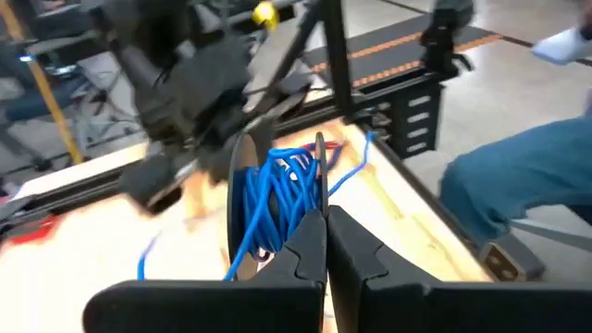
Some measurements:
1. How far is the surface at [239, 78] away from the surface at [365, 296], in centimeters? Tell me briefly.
distance from the surface at [239, 78] to the surface at [365, 296] is roughly 18.5 cm
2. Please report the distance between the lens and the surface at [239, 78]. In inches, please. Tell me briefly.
The surface at [239, 78] lies at roughly 8.4 in from the camera.
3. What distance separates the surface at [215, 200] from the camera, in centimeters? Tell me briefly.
The distance between the lens and the surface at [215, 200] is 53.8 cm.
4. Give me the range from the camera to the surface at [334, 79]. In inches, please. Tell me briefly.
The depth of the surface at [334, 79] is 23.7 in.
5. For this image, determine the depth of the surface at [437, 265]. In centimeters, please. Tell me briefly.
The distance between the lens and the surface at [437, 265] is 36.9 cm.
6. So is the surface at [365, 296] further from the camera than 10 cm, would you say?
No.
